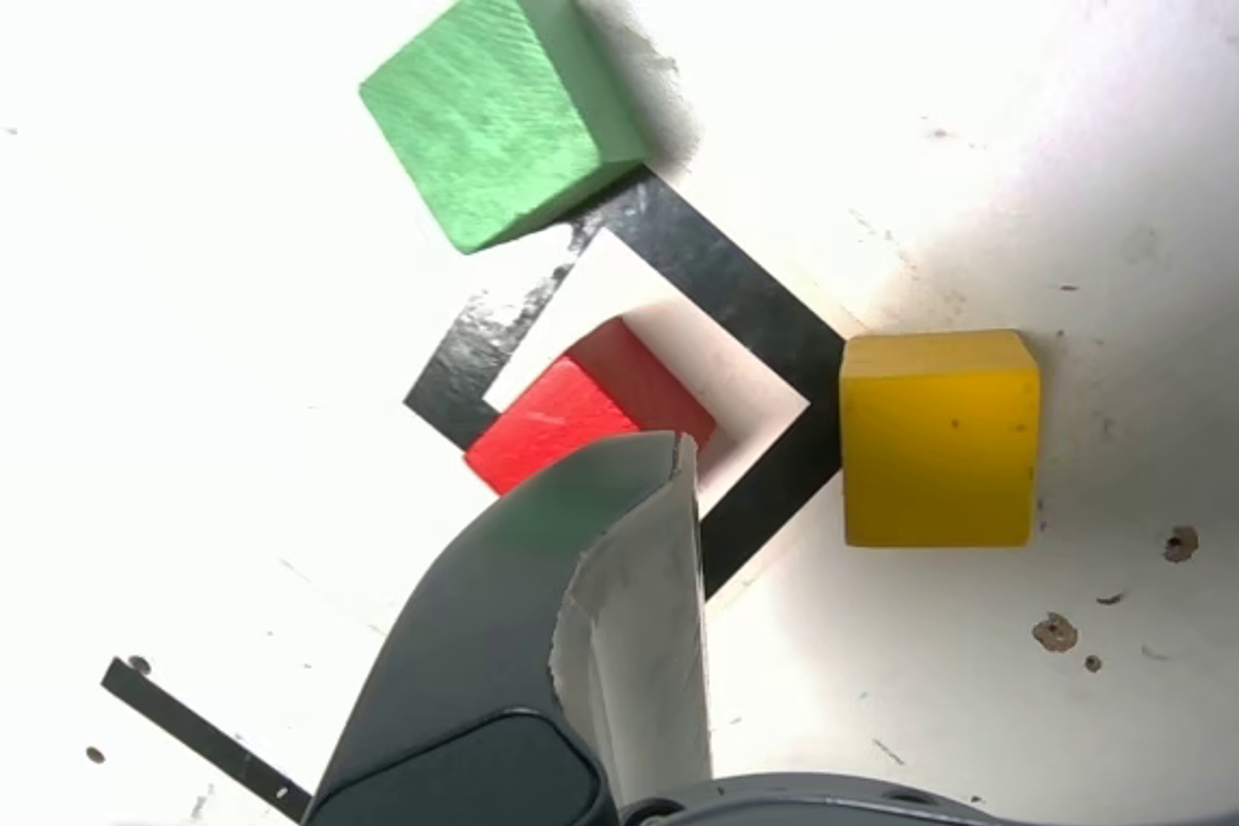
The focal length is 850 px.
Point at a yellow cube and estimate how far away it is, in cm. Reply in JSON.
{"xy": [937, 435], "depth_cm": 17.7}
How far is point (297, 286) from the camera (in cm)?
23.9
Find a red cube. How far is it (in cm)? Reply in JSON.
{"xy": [584, 409], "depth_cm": 19.3}
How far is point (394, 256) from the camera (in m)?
0.23
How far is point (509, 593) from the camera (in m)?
0.09
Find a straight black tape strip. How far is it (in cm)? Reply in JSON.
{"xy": [208, 740], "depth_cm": 33.0}
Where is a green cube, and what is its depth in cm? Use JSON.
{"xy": [504, 113], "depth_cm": 16.9}
